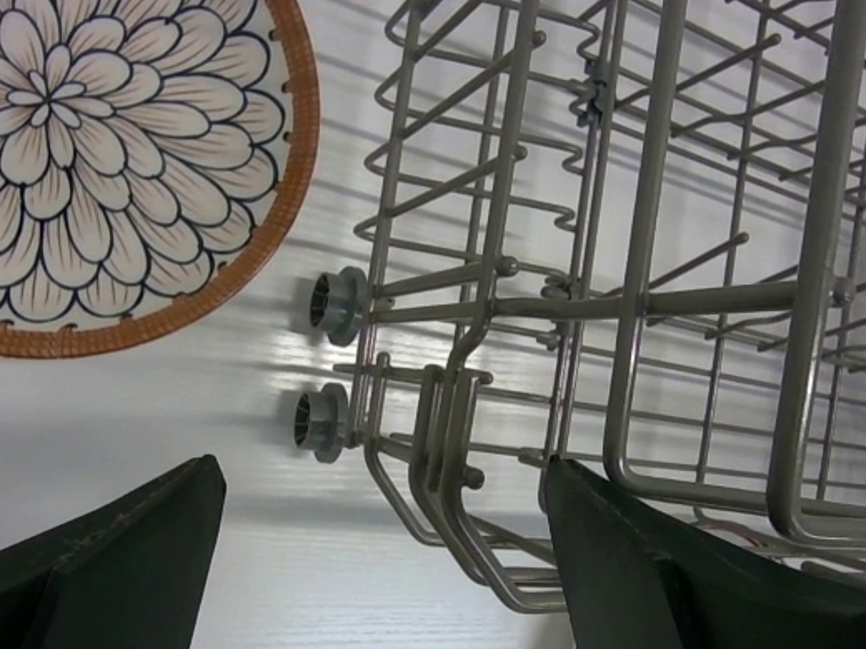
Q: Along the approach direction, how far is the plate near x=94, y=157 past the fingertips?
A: 162 millimeters.
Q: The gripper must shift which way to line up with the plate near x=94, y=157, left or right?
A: Left.
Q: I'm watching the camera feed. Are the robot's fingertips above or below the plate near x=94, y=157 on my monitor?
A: Below.
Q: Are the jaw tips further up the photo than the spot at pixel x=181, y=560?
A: Yes.
